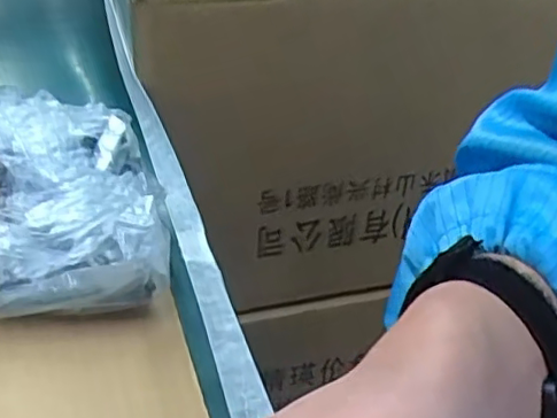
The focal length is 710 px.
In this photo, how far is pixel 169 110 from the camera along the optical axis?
495mm

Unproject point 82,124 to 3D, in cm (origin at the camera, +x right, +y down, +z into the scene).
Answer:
(-10.1, -4.4, 36.4)

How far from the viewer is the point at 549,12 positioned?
515mm

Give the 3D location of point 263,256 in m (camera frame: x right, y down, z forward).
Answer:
(-0.011, 0.036, 0.540)

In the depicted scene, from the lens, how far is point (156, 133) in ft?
1.341

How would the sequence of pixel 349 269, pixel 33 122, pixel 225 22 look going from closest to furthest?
pixel 33 122, pixel 225 22, pixel 349 269

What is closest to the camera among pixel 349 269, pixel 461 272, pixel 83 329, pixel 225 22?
pixel 461 272

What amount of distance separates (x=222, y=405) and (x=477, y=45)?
0.346m

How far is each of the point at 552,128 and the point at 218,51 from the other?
21.6 centimetres

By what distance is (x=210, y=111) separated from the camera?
19.64 inches

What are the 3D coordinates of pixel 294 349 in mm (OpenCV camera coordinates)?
(14, 121, 613)

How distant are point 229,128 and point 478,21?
18.9 cm

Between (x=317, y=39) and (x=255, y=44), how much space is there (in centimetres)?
4.2

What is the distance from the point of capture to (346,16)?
0.451 meters

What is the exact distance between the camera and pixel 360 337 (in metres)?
0.629

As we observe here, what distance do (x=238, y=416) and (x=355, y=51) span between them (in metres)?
0.290

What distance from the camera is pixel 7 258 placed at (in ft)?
0.932

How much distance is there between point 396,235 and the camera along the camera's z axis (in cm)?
57.4

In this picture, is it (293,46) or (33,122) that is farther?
(293,46)

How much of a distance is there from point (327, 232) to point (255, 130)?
0.313ft

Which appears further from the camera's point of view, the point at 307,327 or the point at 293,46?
the point at 307,327

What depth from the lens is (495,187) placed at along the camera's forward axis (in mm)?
267

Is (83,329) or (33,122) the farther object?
(33,122)
